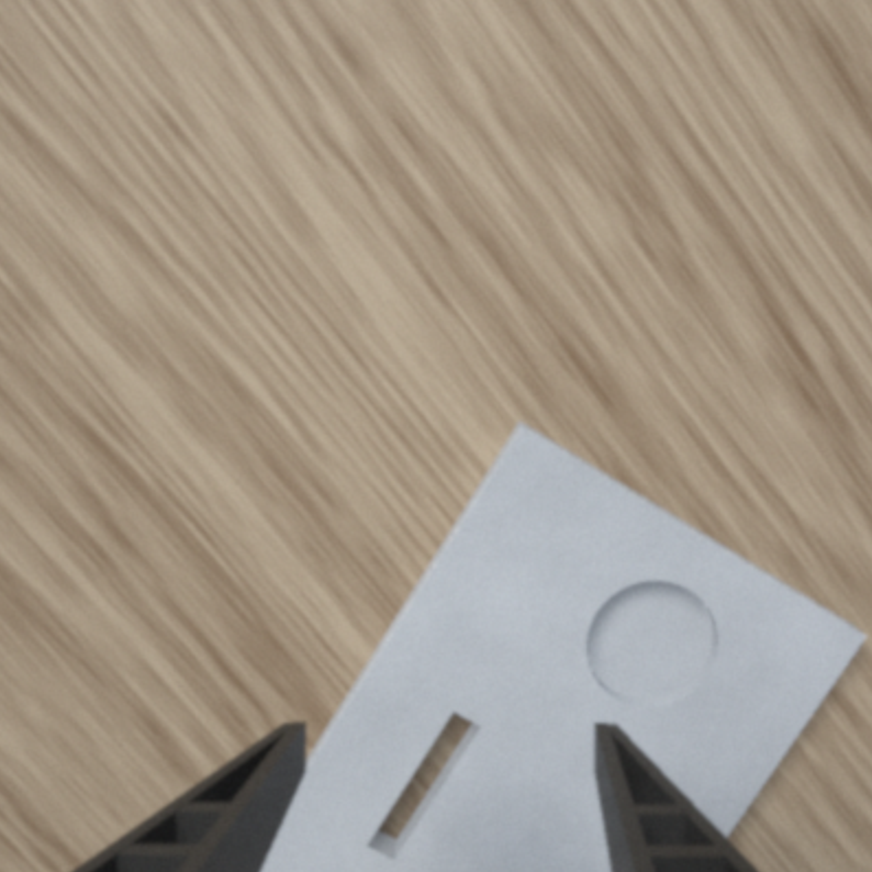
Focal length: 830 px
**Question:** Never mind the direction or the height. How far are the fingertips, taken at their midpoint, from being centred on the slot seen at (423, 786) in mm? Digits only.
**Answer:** 57

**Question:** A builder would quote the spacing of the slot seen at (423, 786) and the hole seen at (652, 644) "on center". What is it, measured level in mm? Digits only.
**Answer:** 70

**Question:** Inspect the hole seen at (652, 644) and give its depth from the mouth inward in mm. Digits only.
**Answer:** 5

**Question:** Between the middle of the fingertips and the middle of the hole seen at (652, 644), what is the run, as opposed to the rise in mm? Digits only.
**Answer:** 53

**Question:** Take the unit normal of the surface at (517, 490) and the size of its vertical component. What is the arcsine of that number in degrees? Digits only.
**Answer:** 90

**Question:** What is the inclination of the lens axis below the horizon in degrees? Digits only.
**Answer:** 80

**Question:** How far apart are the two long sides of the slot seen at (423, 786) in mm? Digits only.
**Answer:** 8

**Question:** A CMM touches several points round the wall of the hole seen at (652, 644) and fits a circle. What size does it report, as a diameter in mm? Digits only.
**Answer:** 34

